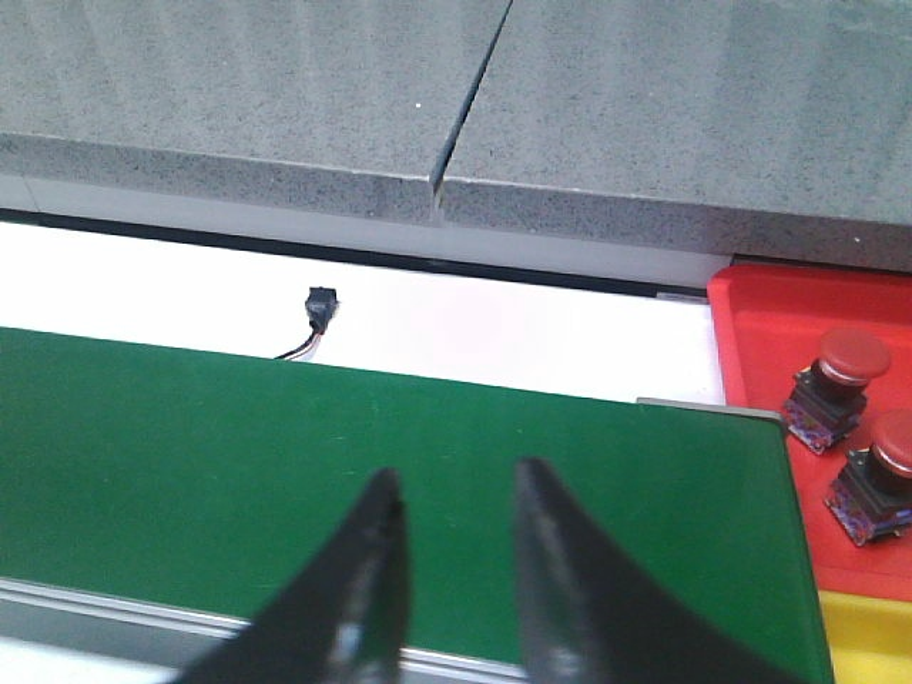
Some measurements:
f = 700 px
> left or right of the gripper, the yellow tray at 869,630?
Right.
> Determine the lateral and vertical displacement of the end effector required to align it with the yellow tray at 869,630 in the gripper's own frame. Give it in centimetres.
Right: 20 centimetres, down: 19 centimetres.
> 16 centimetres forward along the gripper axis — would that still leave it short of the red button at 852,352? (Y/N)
Y.
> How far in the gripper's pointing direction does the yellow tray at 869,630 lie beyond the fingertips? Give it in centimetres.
17 centimetres.
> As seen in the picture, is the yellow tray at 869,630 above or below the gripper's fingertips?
Below.
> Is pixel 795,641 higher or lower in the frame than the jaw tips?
Lower.
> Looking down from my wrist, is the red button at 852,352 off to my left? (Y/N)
N.
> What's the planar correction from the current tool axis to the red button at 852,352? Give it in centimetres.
Right: 22 centimetres, down: 8 centimetres.
